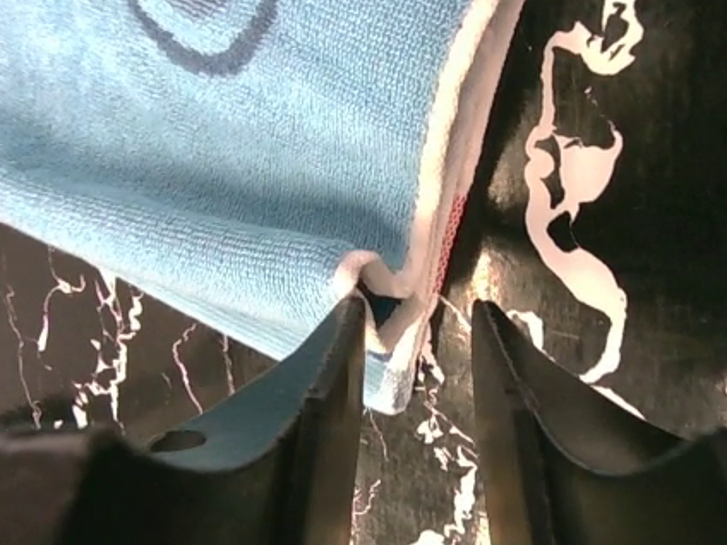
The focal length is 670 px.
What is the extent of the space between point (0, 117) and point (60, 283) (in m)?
0.073

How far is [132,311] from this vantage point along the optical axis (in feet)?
0.840

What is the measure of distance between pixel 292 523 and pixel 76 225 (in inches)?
5.90

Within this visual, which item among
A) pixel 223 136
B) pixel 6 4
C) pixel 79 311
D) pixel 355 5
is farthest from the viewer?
pixel 79 311

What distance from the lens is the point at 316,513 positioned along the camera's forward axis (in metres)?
0.086

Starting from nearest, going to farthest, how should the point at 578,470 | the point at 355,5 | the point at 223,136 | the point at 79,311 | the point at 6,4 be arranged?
1. the point at 578,470
2. the point at 355,5
3. the point at 223,136
4. the point at 6,4
5. the point at 79,311

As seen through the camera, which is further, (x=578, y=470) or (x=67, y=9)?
(x=67, y=9)

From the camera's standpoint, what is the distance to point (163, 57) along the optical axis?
180 mm

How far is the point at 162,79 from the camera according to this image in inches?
7.27

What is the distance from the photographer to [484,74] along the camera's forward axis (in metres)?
0.146

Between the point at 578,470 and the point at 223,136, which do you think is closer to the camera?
the point at 578,470

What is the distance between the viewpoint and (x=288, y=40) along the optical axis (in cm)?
15.5

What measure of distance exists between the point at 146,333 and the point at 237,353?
4.3 centimetres

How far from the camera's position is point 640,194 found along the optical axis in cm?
15.0

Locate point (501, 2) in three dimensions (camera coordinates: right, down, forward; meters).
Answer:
(0.029, -0.057, 0.137)

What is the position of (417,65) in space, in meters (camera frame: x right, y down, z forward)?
(0.011, -0.044, 0.139)

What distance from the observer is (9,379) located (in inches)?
12.35

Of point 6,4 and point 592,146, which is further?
point 6,4

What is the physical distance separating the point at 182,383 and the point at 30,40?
125 millimetres

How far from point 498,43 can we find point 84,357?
0.695ft

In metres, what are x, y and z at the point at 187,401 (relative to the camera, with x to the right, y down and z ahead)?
(-0.064, 0.047, 0.255)

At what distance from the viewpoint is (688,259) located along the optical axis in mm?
149

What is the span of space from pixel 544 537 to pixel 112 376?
0.239 metres
